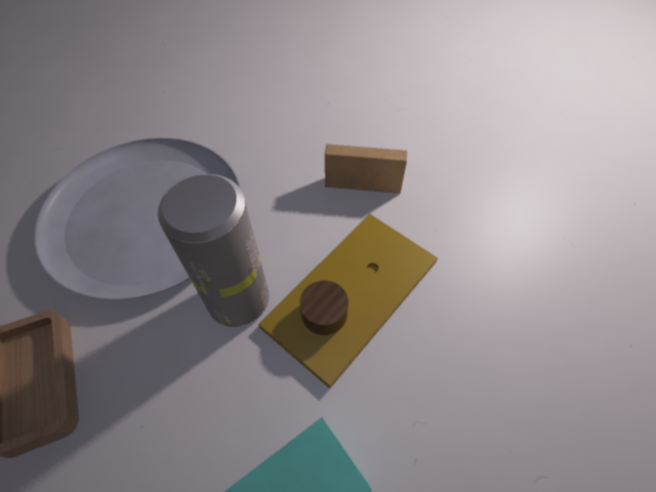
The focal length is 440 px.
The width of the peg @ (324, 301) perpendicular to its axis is 0.038 m.
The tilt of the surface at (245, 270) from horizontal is 90 deg.
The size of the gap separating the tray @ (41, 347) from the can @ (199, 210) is 0.110 m.
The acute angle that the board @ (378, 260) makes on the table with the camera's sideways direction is 49 deg.
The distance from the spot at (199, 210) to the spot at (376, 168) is 0.202 m.
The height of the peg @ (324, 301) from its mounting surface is 0.021 m.
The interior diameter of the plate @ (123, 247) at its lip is 0.186 m.
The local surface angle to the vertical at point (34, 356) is 90 deg.
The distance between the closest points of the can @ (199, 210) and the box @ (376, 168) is 0.119 m.
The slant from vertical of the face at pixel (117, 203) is 90 deg.
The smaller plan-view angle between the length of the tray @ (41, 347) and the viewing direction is 21 deg.
